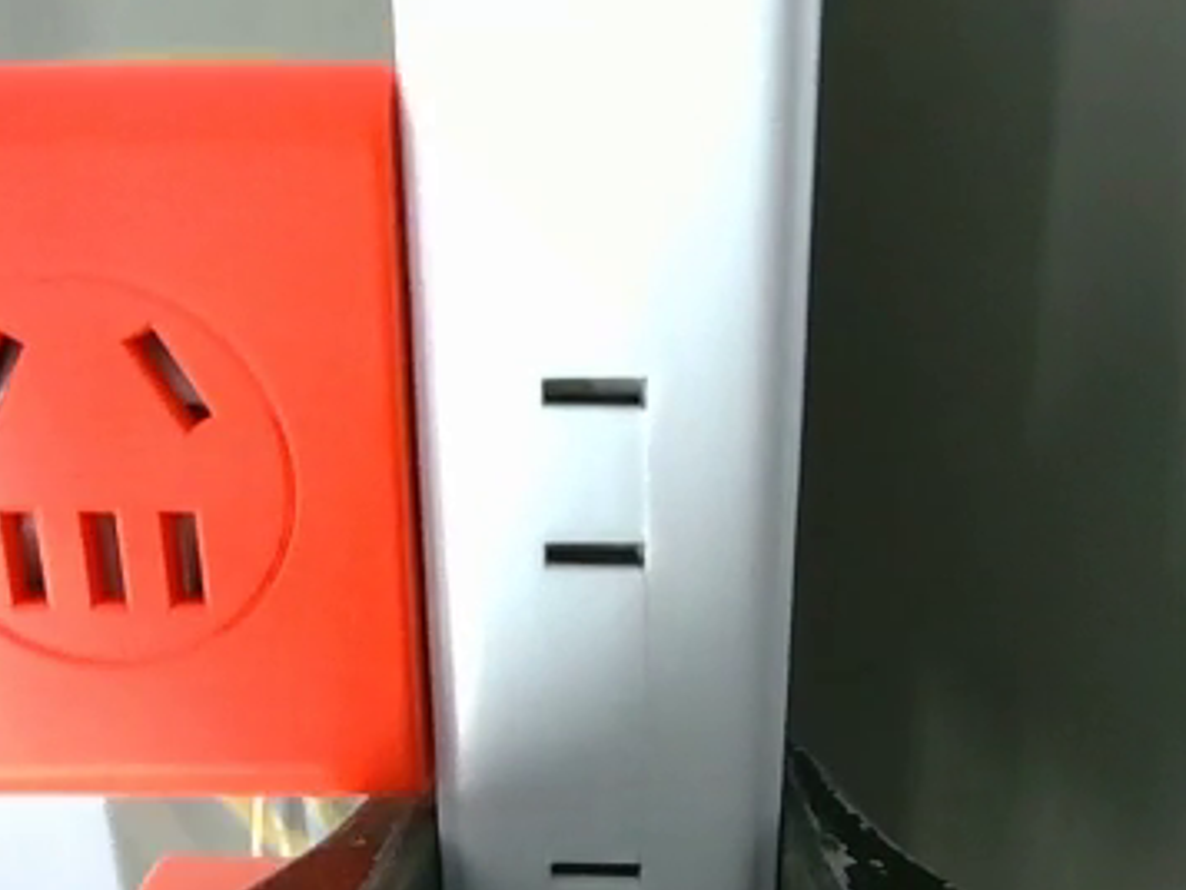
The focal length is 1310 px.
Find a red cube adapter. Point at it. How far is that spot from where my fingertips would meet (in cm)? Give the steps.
Where the fingertips would meet: at (614, 765), depth ≈ 14.9 cm
Red cube adapter: at (24, 360), depth ≈ 9.8 cm
Forward = object depth - fingertip depth = 9.8 - 14.9 = -5.1 cm
Right of the fingertips ≈ -4.4 cm
Down from the fingertips ≈ -3.8 cm
Distance = sqrt(forward^2 + right^2 + down^2) = sqrt((-5.1)^2 + (-4.4)^2 + (-3.8)^2) = 7.7 cm
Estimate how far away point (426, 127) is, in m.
0.09
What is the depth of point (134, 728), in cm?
10.8
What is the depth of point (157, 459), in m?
0.10
